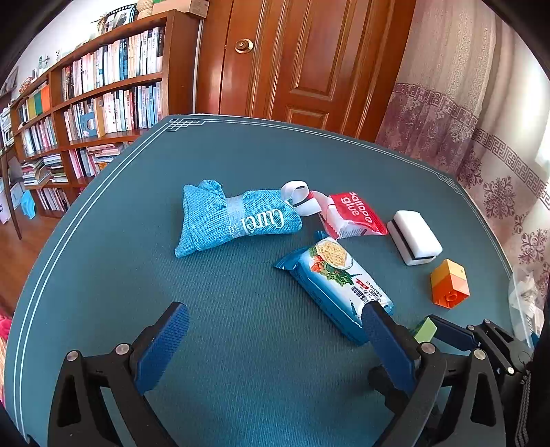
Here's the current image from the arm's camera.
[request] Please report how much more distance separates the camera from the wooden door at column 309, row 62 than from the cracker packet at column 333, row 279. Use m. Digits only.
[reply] 0.469
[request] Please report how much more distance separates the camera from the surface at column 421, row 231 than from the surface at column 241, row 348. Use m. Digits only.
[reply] 0.065
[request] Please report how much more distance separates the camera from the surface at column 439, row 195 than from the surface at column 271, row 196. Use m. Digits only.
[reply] 0.170
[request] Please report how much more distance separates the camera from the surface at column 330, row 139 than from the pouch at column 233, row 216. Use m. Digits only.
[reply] 0.223
